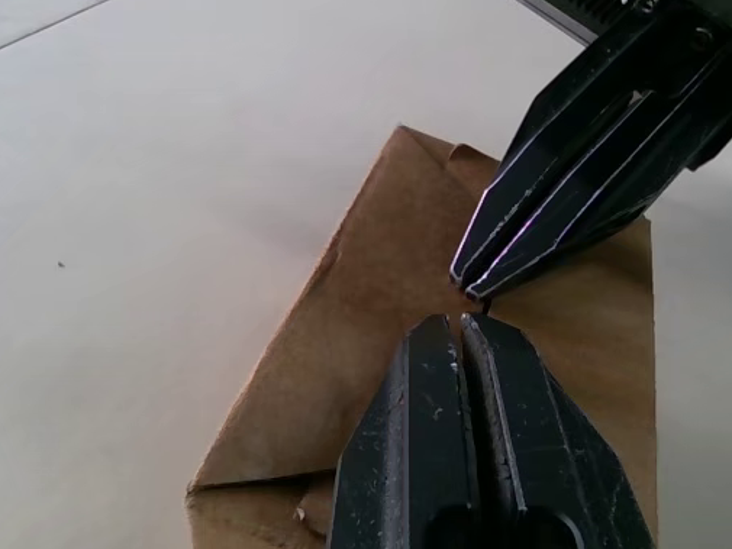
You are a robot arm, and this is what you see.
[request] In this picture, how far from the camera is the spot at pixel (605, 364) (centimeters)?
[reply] It's 10.5 cm away.
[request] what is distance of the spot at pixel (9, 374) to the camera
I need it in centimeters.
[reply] 14.9 cm from the camera.
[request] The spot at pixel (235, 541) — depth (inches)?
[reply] Its depth is about 3.3 in.
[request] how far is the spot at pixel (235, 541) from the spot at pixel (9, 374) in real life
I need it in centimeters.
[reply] Approximately 9.8 cm.
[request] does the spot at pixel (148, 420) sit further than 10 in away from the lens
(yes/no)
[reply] no
